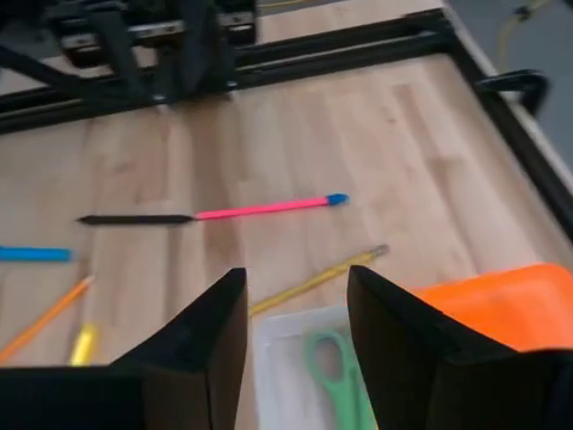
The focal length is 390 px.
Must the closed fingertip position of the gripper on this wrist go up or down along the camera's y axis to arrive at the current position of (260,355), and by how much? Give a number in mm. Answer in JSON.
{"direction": "down", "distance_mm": 110}

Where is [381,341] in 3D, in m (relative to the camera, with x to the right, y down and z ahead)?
(0.019, 0.026, 0.081)

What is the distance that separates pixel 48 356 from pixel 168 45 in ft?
1.075

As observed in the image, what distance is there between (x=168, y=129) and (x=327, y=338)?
36.0 centimetres

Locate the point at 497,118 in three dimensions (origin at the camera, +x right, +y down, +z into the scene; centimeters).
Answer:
(25.5, -11.7, 48.7)

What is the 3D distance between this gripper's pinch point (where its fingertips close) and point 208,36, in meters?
0.292

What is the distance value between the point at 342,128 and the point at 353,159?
5.5 cm

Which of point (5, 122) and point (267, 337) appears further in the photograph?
point (5, 122)

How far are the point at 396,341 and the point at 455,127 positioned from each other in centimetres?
48.1

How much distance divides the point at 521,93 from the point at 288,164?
0.988 feet

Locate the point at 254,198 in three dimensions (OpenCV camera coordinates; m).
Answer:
(-0.038, -0.019, 0.455)

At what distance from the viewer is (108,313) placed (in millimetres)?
386

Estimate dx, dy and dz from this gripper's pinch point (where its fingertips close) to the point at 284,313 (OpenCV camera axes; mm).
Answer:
(-5, 76, 265)

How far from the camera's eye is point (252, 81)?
0.567 metres

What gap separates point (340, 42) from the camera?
1.953 feet

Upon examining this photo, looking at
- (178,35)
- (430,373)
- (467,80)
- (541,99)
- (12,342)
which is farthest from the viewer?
(467,80)

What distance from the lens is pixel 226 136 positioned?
1.697 ft

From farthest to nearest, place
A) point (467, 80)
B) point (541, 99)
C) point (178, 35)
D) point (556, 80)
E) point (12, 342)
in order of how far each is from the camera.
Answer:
point (556, 80)
point (467, 80)
point (541, 99)
point (12, 342)
point (178, 35)

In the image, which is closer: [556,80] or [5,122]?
[5,122]

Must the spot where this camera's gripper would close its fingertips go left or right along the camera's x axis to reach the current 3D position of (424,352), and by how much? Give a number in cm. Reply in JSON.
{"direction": "right", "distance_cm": 2.0}

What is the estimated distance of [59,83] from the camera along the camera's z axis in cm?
50.9

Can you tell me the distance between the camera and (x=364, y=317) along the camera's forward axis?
0.090 metres

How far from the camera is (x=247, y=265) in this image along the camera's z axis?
40.7 centimetres

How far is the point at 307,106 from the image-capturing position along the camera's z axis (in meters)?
0.538

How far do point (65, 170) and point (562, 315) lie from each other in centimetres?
57.7

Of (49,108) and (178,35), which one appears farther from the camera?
(49,108)

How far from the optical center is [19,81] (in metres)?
0.618
